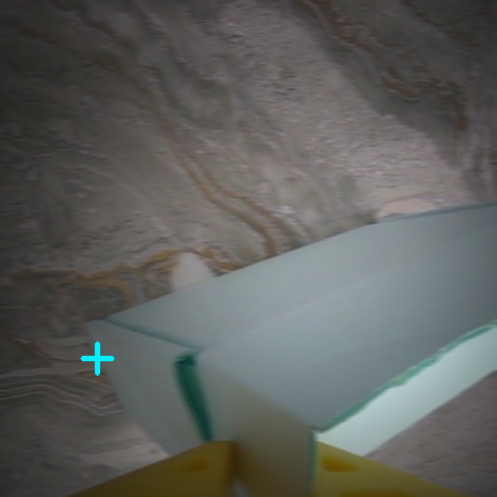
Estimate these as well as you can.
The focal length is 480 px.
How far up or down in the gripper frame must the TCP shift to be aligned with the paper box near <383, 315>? Move 2.0 centimetres up.
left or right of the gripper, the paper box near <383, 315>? Right for the paper box near <383, 315>.
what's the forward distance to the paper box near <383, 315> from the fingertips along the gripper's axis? 2.6 centimetres along the approach axis.
